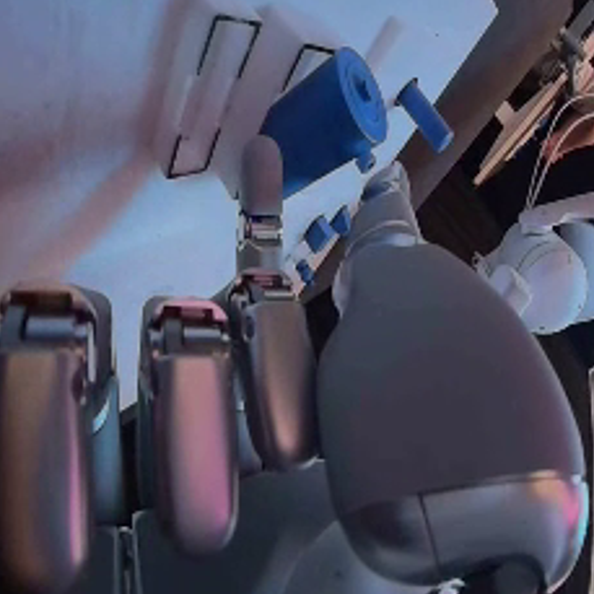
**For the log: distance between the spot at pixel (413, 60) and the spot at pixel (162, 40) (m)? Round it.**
0.17 m.

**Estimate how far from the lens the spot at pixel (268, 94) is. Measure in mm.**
118 mm.

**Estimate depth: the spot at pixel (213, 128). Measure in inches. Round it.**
5 in.

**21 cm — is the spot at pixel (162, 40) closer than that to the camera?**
Yes.

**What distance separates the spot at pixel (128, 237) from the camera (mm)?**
149 mm.

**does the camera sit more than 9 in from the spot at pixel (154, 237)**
No.

